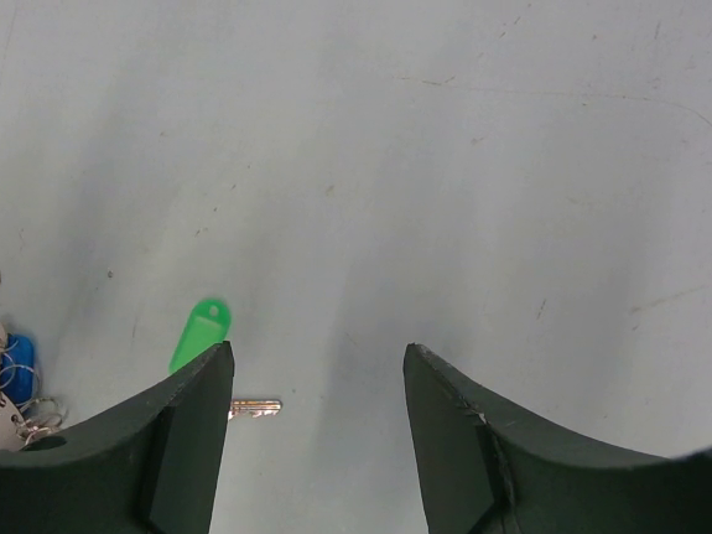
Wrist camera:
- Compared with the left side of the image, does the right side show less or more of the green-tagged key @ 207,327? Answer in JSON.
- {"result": "less"}
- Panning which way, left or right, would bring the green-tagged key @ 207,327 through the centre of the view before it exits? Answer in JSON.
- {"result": "left"}
